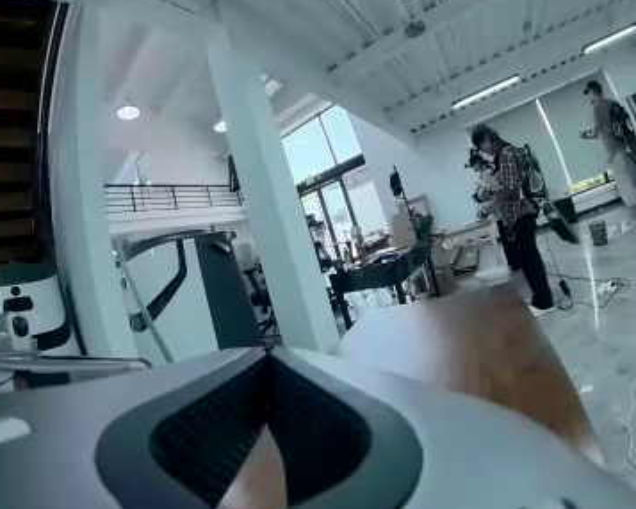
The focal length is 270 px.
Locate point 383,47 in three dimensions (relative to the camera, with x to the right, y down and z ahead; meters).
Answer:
(0.751, -2.056, 2.266)

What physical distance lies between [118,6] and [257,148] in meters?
1.204

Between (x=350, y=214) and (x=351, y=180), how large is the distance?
0.864m

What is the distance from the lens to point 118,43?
300.7 cm

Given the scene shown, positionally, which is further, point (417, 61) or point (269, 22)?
point (417, 61)

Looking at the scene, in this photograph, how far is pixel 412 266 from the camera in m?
1.924

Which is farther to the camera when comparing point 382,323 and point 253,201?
point 253,201

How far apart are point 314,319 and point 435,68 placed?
12.271 feet

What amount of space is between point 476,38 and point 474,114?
256.2 cm

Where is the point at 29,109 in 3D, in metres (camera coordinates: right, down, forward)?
(-1.829, -0.892, 0.959)

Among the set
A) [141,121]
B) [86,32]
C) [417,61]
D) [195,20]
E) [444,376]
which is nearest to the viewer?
[444,376]

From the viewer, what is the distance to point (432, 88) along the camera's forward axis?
3712 mm

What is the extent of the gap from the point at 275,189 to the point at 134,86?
226.37 inches

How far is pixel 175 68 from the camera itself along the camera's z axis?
422.3cm

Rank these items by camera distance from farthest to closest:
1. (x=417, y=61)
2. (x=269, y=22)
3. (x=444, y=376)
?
(x=417, y=61) > (x=269, y=22) > (x=444, y=376)

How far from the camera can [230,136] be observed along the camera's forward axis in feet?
4.715

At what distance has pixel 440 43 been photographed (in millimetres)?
2570

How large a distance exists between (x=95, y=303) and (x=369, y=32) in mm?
3072

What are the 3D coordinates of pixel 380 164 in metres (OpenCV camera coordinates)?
(1.534, -2.111, 6.232)

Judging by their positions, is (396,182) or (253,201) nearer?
(253,201)

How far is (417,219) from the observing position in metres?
3.067

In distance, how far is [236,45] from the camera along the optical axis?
4.464 ft

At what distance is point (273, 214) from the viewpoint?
53.55 inches
